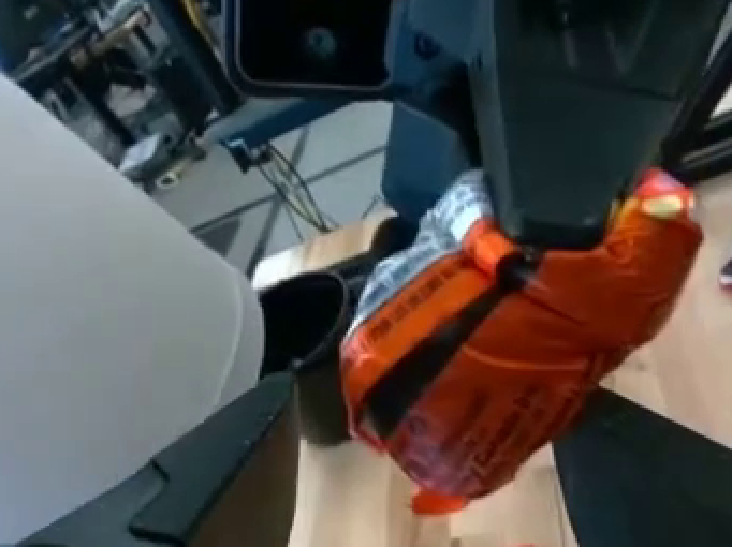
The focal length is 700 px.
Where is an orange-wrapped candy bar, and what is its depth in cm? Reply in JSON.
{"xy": [531, 342], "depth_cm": 9.0}
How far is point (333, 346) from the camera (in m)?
0.611
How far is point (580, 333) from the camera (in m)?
0.089
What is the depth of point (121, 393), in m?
0.260
